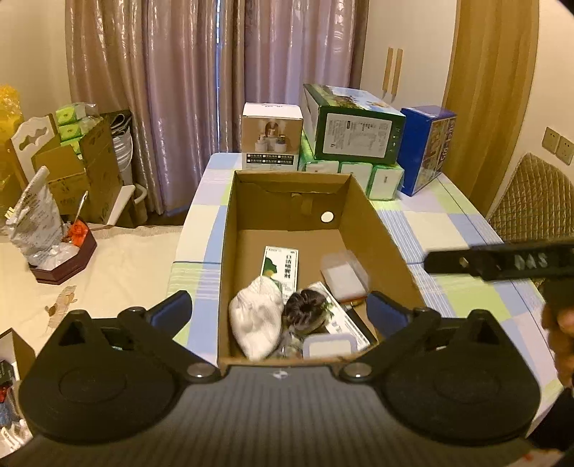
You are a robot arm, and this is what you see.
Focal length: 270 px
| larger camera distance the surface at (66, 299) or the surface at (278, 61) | the surface at (278, 61) |
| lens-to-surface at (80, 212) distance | 89 centimeters |
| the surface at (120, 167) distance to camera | 129 centimeters |
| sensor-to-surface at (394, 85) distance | 100 centimeters |
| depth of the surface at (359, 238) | 44 centimeters |
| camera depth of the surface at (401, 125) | 53 centimeters |
